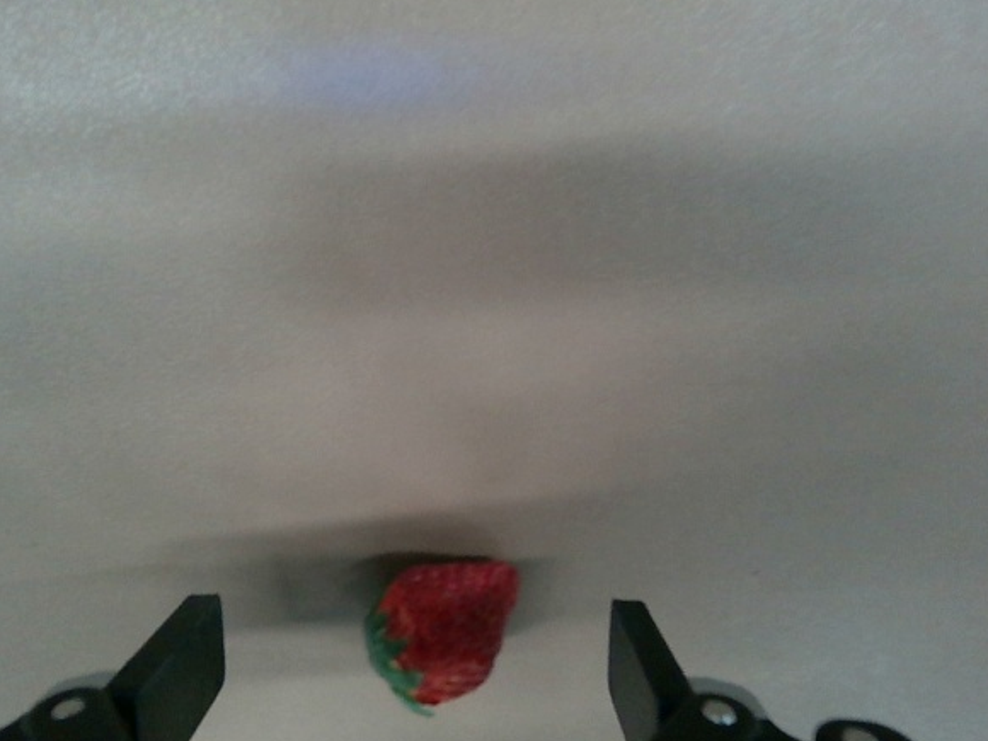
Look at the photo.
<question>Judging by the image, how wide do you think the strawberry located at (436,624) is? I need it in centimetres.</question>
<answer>roughly 3.0 centimetres</answer>
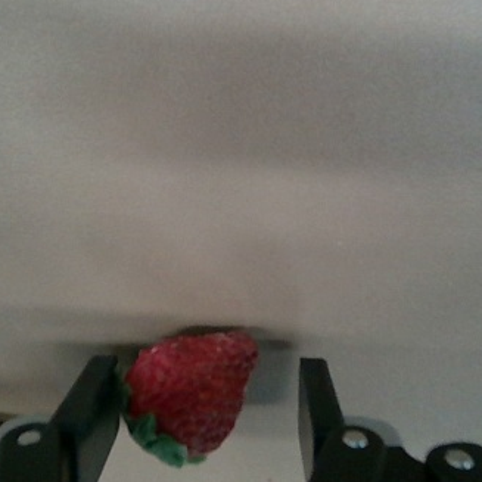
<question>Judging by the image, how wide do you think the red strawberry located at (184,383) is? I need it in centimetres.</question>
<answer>roughly 2.9 centimetres</answer>
